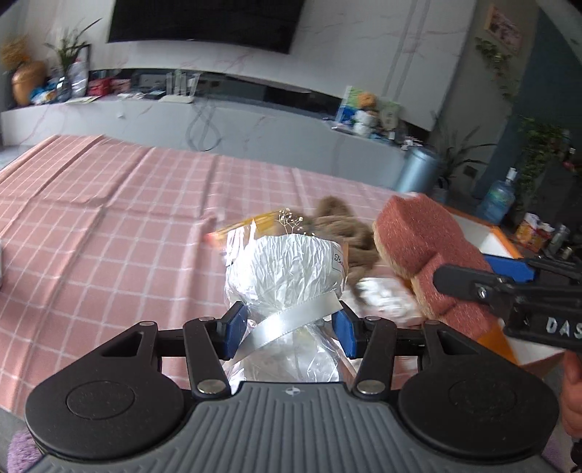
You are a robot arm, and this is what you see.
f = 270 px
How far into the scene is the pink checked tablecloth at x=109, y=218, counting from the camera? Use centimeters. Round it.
34 cm
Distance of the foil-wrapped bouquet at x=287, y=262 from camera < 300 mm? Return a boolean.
true
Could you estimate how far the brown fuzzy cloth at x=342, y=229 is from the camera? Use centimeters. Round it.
31 cm
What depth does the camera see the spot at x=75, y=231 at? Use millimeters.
297 mm
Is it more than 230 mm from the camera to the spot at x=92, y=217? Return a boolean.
true
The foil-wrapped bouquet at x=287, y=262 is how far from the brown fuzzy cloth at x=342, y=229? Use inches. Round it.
7 in
